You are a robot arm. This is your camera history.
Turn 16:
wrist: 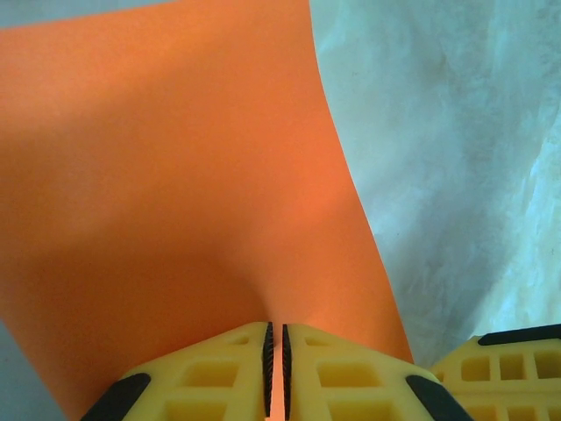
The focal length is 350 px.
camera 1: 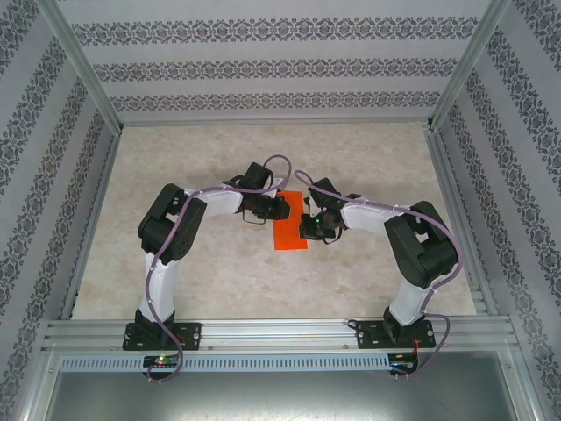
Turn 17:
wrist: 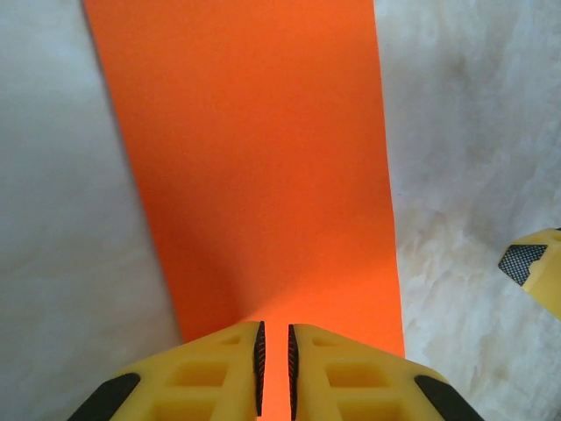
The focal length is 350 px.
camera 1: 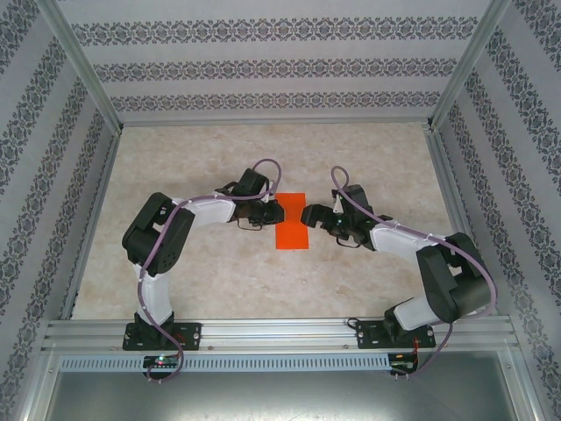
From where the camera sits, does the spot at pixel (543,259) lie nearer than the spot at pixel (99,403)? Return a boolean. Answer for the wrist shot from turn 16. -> False
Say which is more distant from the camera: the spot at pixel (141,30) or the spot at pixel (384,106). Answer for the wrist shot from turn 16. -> The spot at pixel (384,106).
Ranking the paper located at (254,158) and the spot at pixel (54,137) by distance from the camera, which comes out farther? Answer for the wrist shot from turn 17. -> The paper located at (254,158).
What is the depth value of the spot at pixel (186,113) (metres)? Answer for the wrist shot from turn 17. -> 0.091 m.
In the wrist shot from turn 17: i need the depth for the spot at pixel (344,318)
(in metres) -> 0.137 m.
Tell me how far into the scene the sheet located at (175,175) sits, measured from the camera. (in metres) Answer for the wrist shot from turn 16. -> 0.078 m.
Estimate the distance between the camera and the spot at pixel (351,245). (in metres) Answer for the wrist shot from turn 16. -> 0.114 m.
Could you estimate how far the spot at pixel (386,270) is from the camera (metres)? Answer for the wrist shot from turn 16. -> 0.127 m.
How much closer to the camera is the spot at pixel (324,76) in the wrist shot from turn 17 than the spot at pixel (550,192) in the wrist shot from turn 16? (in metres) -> 0.112 m.
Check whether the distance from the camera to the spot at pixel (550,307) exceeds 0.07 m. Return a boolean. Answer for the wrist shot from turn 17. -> True
